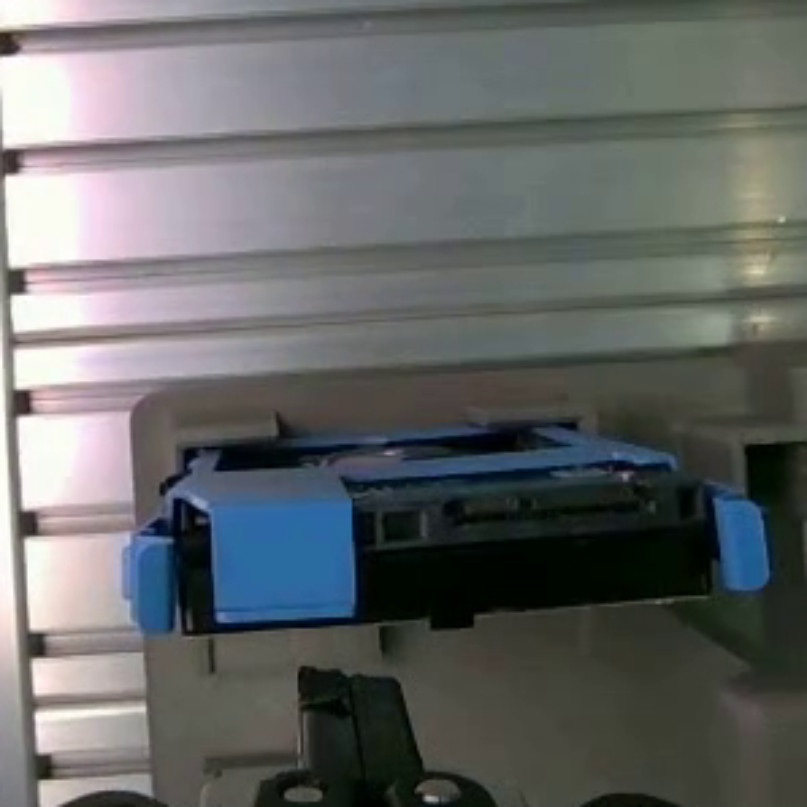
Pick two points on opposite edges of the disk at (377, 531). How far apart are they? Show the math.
Real size ≈ 11.4 cm
Endpoints: (129, 545), (761, 510)
Size in pixels = √((761 − 129)² + (545 − 510)²) = 633 px
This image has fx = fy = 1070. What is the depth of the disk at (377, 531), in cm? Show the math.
Depth = focal length × real size ÷ size in pixels = 1070 × 11.4 ÷ 633 = 19.3 cm
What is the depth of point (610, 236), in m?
0.359
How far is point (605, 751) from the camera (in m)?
0.347
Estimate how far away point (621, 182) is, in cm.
36.0
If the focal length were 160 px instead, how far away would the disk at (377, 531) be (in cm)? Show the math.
Depth = focal length × real size ÷ size in pixels = 160 × 11.4 ÷ 633 = 2.9 cm
